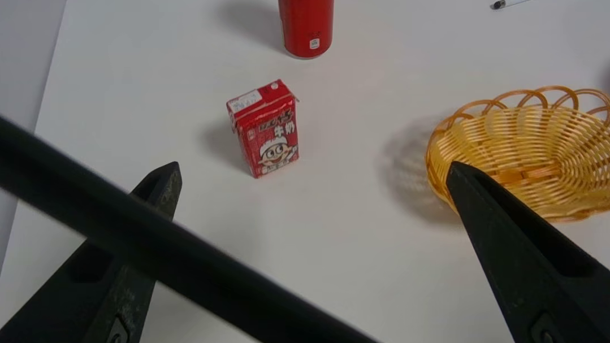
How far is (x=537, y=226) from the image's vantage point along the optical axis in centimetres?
9.3

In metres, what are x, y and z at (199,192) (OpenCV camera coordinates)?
(-0.101, 0.020, 0.341)

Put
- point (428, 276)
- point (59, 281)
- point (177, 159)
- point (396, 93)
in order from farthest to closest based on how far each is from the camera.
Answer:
point (396, 93) → point (177, 159) → point (428, 276) → point (59, 281)

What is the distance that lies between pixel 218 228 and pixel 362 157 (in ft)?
0.496

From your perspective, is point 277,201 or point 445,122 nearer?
point 445,122

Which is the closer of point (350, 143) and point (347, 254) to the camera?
point (347, 254)

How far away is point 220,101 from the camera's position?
15.34 inches

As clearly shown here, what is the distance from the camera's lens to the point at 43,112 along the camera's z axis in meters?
0.387

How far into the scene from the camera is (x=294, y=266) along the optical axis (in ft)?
1.014

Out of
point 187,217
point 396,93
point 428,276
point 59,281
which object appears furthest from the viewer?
point 396,93

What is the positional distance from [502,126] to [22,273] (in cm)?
45.0

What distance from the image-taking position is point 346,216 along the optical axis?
32.9cm

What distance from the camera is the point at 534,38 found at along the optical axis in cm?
42.1

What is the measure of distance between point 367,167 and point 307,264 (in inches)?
4.27

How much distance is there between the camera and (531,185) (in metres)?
0.327

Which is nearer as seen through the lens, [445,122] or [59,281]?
[59,281]

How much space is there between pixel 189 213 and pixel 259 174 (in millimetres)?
74

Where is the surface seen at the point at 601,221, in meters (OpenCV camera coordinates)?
(0.255, 0.043, 0.324)

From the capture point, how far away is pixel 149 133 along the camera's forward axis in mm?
372

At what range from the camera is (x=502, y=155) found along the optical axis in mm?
338

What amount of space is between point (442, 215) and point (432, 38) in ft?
0.701

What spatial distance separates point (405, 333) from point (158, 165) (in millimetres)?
270

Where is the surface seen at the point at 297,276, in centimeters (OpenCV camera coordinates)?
(-0.7, 8.9, 30.6)
